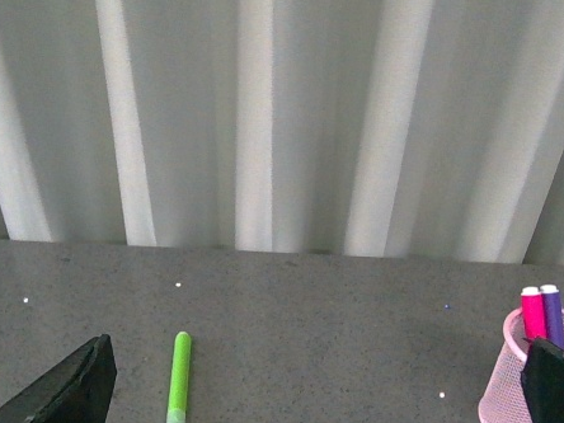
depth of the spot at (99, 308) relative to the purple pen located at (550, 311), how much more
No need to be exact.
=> About 0.17 metres
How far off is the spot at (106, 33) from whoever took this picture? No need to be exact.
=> About 0.52 metres
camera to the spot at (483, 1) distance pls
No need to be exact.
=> About 0.55 metres
